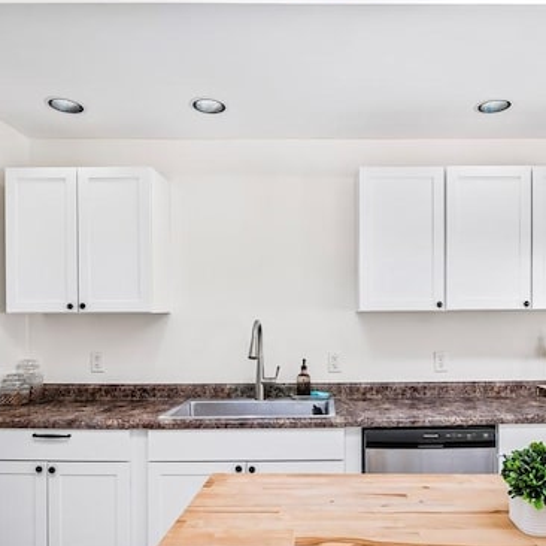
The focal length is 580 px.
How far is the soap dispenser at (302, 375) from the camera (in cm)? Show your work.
Opposite edges: (303, 358), (303, 396)
Actual size ≈ 20.7 cm
Apparent size = 396 - 358 = 38 px
Distance = focal length · actual size / apparent size = 580 · 20.7 / 38 = 315.9 cm
